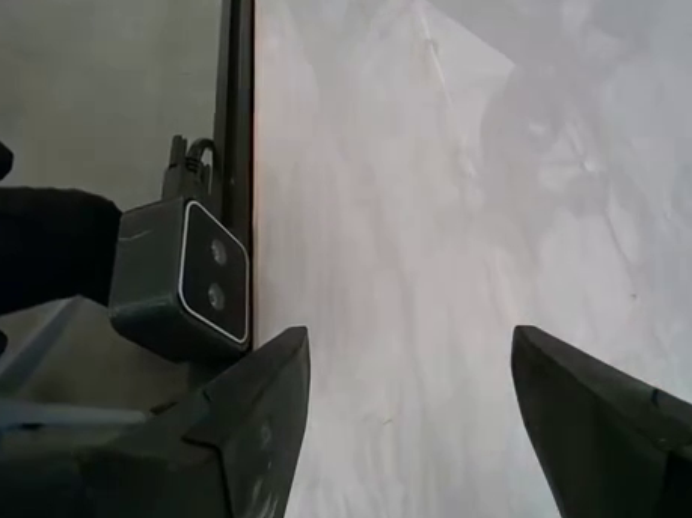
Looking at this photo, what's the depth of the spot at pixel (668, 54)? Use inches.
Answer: 8.4 in
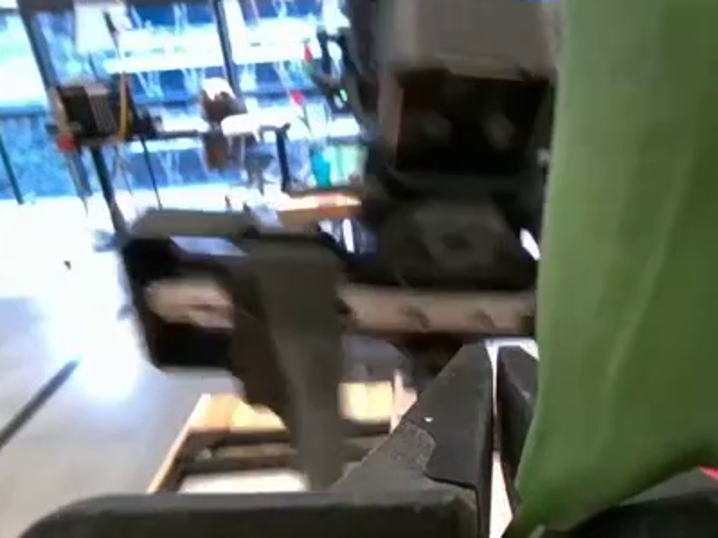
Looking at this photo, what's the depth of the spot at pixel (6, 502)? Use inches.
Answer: 79.7 in
